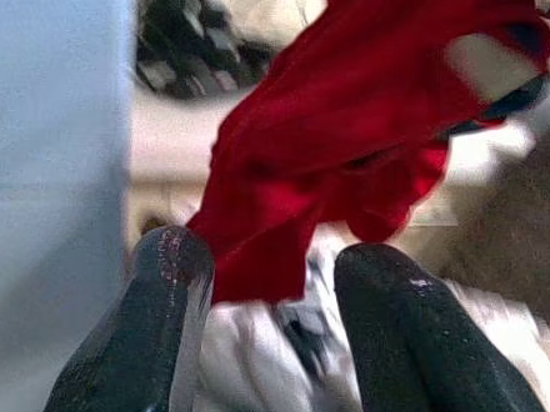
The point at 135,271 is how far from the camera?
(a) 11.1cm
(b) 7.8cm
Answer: b
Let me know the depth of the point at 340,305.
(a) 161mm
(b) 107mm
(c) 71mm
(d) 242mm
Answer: b
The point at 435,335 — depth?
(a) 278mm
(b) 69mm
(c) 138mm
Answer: b
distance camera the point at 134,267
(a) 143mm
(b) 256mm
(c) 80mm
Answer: c
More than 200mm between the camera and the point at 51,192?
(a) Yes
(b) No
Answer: a
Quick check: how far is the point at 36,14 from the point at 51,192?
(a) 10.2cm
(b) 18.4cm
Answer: a
